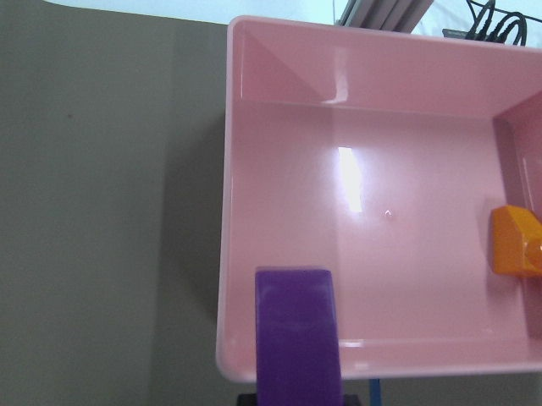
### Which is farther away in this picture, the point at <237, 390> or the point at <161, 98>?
Comparing the point at <161, 98> and the point at <237, 390>, the more distant object is the point at <161, 98>.

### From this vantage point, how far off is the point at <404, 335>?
The distance from the camera to the point at <404, 335> is 35cm.

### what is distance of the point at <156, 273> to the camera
Looking through the camera, the point at <156, 273> is about 33cm away.

